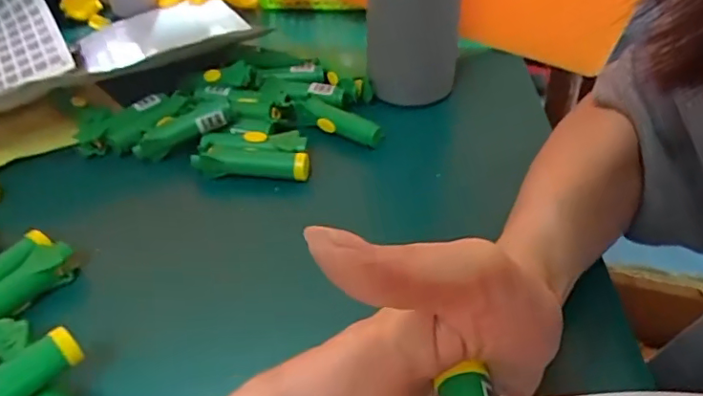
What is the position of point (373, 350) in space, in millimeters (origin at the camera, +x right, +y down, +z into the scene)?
(6, 44, 159)

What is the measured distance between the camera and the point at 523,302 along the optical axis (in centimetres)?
17.3

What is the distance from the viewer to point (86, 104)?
17.64 inches

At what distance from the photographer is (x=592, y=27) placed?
1.665ft

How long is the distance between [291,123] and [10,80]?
0.262 meters

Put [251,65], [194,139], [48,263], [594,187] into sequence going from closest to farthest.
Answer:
[594,187] < [48,263] < [194,139] < [251,65]

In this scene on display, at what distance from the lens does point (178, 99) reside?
43.9cm

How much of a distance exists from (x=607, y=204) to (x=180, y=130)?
29.2cm

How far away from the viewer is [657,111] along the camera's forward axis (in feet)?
0.970

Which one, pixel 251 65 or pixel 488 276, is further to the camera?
pixel 251 65

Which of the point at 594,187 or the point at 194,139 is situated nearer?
the point at 594,187

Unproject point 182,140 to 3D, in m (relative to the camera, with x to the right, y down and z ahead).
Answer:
(-0.125, -0.043, 0.407)

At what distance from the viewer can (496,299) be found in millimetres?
167

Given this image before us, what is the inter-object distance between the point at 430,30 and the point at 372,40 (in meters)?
0.054

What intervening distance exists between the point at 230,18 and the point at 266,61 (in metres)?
0.115

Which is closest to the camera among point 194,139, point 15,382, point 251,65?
point 15,382

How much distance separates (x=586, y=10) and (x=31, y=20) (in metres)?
0.532

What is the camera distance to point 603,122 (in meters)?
0.314

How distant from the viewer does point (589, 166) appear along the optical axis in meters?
0.285

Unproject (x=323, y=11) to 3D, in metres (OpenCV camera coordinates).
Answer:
(-0.032, -0.211, 0.621)

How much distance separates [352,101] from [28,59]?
303mm

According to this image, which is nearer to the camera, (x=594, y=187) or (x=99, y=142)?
(x=594, y=187)

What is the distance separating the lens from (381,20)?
1.500 ft
